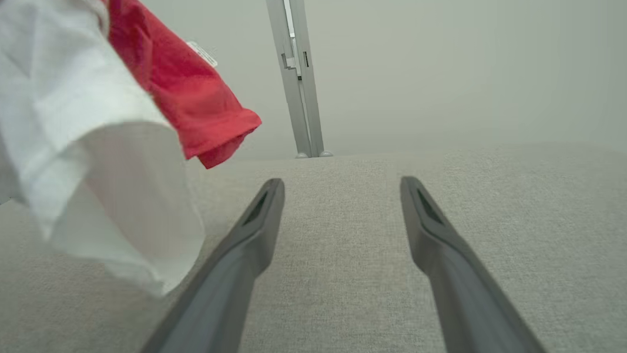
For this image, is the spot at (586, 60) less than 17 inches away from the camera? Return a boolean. False
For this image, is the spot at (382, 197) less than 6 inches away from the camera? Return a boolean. False
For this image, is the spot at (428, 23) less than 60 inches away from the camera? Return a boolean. True
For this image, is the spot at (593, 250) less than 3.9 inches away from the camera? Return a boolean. False
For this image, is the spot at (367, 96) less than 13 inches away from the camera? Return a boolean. False
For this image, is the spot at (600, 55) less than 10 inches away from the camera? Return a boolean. False
